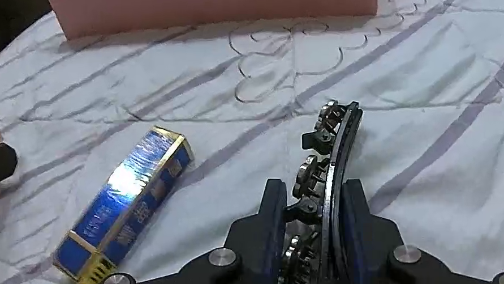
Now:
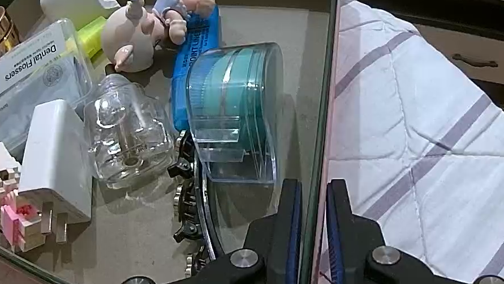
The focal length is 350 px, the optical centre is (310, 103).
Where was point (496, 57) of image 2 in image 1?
hidden
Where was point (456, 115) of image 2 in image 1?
out of view
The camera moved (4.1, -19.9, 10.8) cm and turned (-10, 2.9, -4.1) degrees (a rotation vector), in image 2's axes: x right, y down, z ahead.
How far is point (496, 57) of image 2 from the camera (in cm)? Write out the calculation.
Match in image 1: hidden, so can't triangulate
Estimated depth ≈ 94.8 cm
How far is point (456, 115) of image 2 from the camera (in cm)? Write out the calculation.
Match in image 1: out of view, so can't triangulate
Estimated depth ≈ 18.4 cm
